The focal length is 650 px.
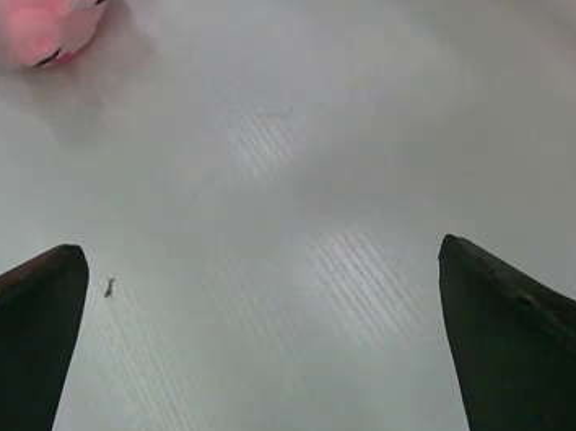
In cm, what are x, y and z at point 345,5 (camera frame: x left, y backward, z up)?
(-4.0, -44.1, 14.7)

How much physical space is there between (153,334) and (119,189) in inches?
3.90

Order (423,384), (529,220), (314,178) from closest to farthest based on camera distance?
(423,384) → (529,220) → (314,178)

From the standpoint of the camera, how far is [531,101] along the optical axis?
1.289ft

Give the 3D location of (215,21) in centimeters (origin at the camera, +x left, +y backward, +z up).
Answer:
(5.2, -45.4, 13.9)

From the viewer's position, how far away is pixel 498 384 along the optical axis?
0.360 ft

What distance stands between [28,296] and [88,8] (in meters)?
0.343

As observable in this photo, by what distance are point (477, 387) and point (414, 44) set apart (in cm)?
33.6

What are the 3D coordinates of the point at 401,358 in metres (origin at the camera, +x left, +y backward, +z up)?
(-0.061, -0.351, -0.076)

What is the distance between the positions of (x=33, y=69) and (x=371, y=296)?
29.8 centimetres

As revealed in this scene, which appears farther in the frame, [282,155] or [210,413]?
[282,155]

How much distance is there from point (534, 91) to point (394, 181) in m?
0.105

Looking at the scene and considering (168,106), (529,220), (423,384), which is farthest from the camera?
(168,106)

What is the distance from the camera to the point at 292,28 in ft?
1.449

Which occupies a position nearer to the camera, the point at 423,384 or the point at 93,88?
the point at 423,384

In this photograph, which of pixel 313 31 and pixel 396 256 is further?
pixel 313 31

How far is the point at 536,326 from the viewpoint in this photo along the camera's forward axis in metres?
0.093

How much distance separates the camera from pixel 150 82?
444mm

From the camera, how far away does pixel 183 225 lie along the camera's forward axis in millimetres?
401

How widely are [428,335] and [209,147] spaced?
0.591 feet

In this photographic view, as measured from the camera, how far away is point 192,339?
37.4cm

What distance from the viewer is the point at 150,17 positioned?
465mm

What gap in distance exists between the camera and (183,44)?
0.451m
